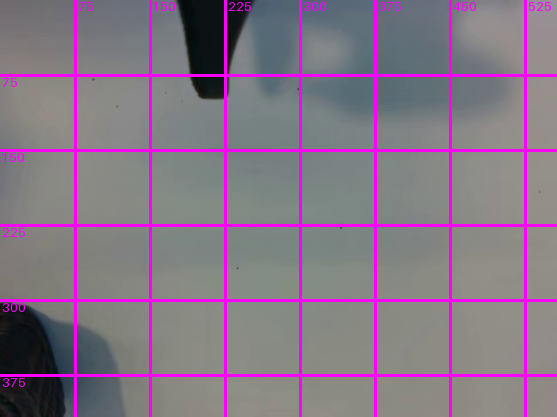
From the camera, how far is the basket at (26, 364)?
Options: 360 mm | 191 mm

360 mm

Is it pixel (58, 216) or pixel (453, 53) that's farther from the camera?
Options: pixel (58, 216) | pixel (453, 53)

pixel (58, 216)

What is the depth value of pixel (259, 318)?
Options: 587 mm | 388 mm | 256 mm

388 mm

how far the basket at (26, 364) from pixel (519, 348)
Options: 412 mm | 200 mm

412 mm

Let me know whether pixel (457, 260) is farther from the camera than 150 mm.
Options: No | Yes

Yes

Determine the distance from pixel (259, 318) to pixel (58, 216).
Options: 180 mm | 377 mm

180 mm

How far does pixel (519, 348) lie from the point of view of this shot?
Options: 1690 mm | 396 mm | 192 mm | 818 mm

396 mm

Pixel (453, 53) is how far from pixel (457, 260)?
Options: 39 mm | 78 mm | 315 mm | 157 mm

157 mm

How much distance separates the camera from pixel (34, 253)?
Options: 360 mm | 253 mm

360 mm

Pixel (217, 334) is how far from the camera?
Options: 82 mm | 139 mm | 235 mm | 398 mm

398 mm

